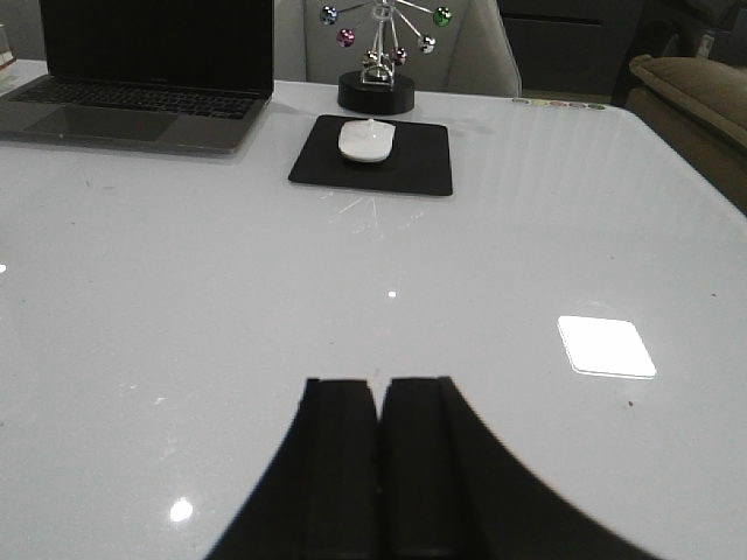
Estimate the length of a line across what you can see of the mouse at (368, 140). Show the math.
True size ≈ 5.7 cm
Opposite edges: (340, 136), (392, 145)
Size in pixels = √((392 - 340)² + (145 - 136)²) = 53 px
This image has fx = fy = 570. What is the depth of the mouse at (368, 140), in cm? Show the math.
Depth = focal length · true size / size in pixels = 570 · 5.7 / 53 = 61.3 cm
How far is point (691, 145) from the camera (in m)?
1.277
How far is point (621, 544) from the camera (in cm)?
6.8
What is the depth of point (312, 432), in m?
0.096
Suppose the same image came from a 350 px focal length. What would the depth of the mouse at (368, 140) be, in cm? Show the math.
Depth = focal length · true size / size in pixels = 350 · 5.7 / 53 = 37.6 cm
